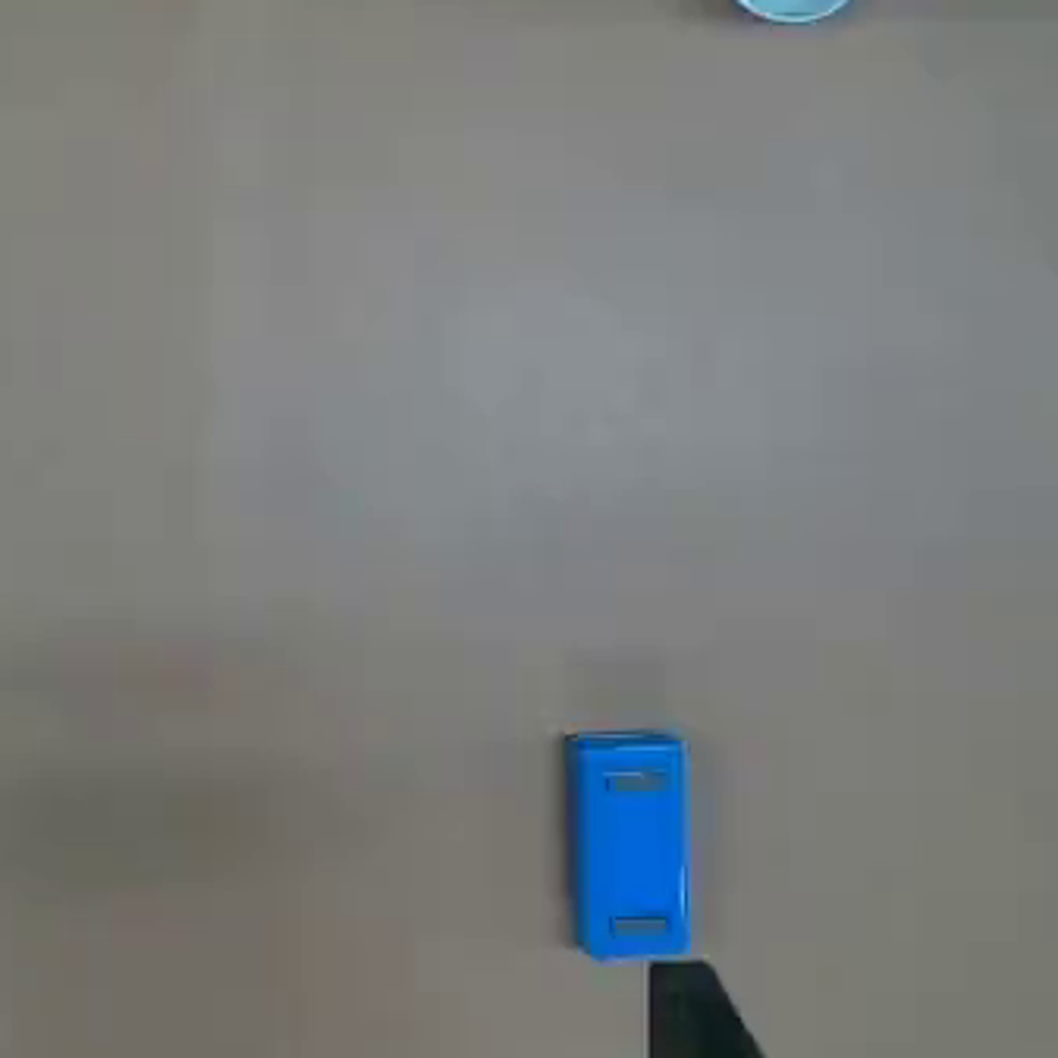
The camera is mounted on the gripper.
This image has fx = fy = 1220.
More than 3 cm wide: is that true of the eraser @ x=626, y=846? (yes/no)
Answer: yes
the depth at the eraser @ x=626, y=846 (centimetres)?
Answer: 60 cm from the camera.
